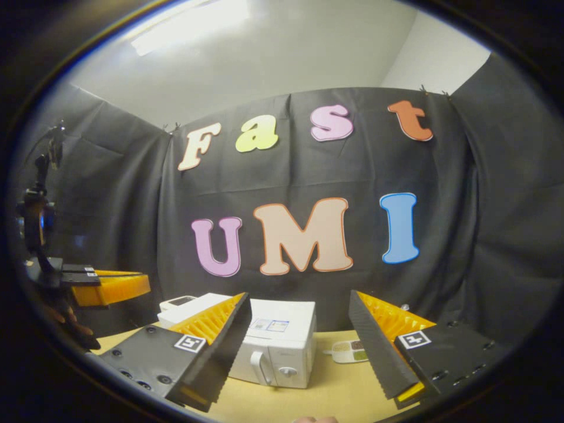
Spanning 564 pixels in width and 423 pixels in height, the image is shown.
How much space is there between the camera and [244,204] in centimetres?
79.5

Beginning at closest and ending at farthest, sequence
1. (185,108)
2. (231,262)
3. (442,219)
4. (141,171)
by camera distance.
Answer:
(442,219) → (231,262) → (141,171) → (185,108)

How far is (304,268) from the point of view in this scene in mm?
674

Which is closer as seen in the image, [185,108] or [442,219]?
[442,219]

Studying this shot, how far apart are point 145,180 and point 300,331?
1167mm

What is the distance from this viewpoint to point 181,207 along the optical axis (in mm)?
896

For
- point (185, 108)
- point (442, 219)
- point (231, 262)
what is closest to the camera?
point (442, 219)

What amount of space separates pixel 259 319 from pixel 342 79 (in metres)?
2.681

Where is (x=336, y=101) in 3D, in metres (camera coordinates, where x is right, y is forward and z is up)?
(0.257, 0.764, 0.622)

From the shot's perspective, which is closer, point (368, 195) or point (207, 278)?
point (368, 195)

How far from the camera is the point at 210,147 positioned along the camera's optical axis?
3.083ft

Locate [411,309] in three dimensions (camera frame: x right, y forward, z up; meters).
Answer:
(0.527, 0.545, -0.466)

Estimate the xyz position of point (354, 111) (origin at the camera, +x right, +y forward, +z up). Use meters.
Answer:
(0.325, 0.721, 0.537)

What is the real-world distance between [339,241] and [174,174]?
0.983 metres

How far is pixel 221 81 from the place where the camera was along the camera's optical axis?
4.543ft

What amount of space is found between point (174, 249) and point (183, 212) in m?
0.226

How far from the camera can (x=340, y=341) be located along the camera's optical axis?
0.515 meters

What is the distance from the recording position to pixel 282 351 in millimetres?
273

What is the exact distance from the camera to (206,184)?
34.73 inches

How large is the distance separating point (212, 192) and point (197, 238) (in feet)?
0.844

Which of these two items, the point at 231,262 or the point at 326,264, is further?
the point at 231,262

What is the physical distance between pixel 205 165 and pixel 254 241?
1.760 feet

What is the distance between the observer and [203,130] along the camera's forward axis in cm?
100.6
